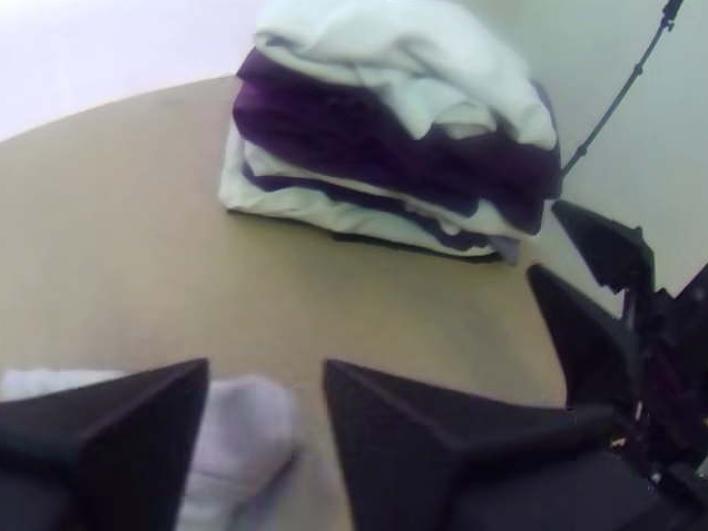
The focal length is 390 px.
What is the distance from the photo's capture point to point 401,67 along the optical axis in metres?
0.264

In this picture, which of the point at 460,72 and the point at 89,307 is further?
the point at 460,72

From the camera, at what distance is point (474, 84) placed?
10.77 inches

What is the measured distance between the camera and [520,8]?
86.6 cm

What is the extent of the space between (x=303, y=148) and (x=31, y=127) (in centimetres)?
33.2

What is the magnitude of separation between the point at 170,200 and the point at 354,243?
17.7 cm

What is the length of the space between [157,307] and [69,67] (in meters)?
0.392

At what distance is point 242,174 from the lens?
0.319 meters

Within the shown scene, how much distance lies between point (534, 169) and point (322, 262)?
0.221 meters

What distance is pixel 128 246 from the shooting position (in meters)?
0.274

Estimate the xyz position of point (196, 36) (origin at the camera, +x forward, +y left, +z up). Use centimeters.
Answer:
(48.7, 22.6, 36.5)

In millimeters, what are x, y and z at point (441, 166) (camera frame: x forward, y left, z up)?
(312, -76, 82)

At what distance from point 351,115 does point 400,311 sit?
173 mm

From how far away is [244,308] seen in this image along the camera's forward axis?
285 millimetres

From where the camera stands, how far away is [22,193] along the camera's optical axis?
25.5cm

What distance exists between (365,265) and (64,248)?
269mm

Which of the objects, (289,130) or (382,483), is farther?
(289,130)

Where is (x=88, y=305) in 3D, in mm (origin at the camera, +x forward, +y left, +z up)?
(232, 192, -30)

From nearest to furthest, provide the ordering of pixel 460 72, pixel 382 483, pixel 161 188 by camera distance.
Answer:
pixel 382 483 → pixel 460 72 → pixel 161 188

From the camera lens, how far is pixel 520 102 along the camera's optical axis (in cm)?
29.4

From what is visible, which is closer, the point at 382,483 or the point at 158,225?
the point at 382,483

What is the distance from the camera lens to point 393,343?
1.053 feet

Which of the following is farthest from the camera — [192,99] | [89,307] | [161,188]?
[192,99]
